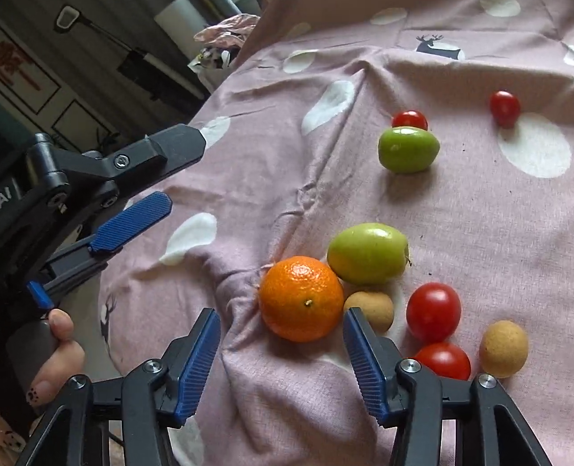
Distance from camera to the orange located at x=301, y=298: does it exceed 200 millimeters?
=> no
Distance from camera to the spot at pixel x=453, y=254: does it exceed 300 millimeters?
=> no
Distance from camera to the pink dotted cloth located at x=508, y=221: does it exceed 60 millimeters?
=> yes
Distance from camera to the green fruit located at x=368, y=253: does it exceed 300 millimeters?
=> no
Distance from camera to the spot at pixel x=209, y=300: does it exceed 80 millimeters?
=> yes
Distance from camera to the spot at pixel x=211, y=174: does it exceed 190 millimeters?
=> yes
